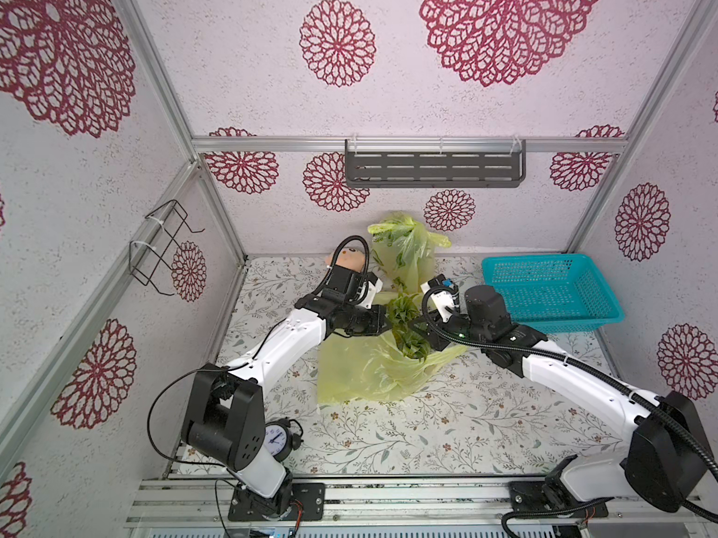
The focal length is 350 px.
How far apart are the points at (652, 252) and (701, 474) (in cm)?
63.4
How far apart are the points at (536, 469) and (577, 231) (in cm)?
78.7
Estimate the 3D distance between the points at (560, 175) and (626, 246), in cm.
28.3
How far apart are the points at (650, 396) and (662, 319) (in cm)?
53.6
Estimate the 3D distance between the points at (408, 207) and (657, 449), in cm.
90.1
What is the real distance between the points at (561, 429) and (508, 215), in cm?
66.9
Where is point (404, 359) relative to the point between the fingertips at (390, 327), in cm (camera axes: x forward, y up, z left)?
-6.6, -6.6, -3.2
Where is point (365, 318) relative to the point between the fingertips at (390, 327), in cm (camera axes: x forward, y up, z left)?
-9.9, 3.2, 5.5
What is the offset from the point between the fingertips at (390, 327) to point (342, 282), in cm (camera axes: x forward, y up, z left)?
-17.1, 10.8, 9.6
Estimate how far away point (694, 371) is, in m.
0.780
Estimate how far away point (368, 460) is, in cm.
81.5
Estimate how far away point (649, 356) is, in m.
0.915
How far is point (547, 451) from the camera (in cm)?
82.6
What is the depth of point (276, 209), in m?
1.125
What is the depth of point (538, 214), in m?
1.163
